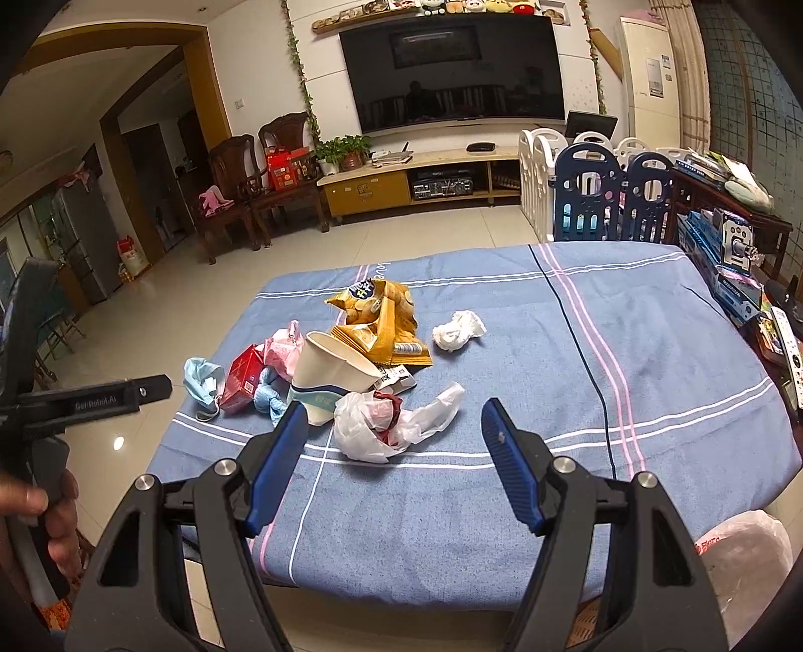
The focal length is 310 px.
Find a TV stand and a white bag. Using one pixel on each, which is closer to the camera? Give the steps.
TV stand: at (366, 188), depth ≈ 207.0 cm
White bag: at (361, 415), depth ≈ 26.0 cm
Depths: 26.0 < 207.0
Closer to the camera: white bag
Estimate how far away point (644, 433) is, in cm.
22.5
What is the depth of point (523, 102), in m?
1.833
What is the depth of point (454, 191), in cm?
206.9
